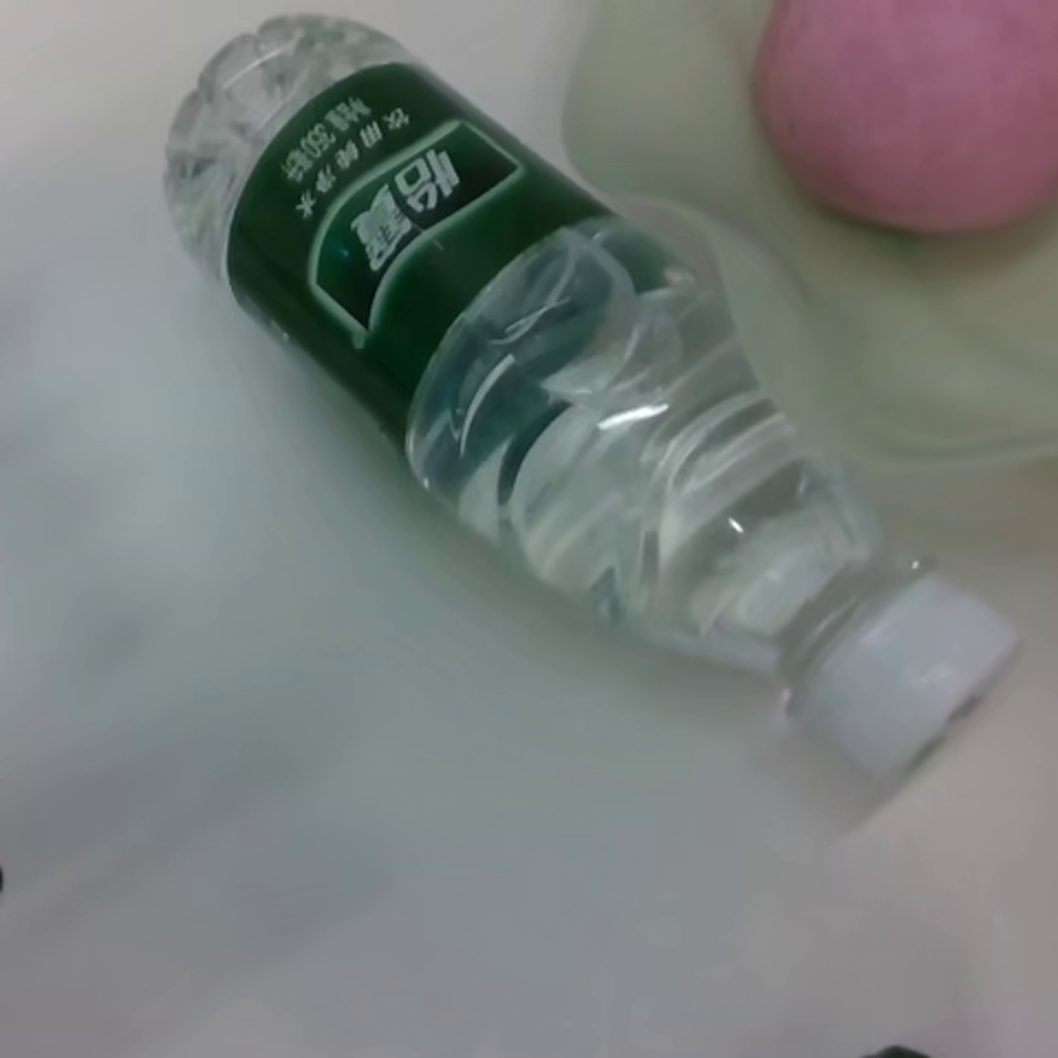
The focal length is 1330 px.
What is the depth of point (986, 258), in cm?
26.6
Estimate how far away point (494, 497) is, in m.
0.224
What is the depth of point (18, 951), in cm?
24.4
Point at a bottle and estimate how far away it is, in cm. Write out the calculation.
Location: (552, 364)
Edges: (218, 53), (944, 733)
Apparent size = √((944 − 218)² + (733 − 53)²) = 995 px
Physical size ≈ 17.4 cm
Depth = focal length × physical size ÷ apparent size = 1330 × 17.4 ÷ 995 = 23.3 cm
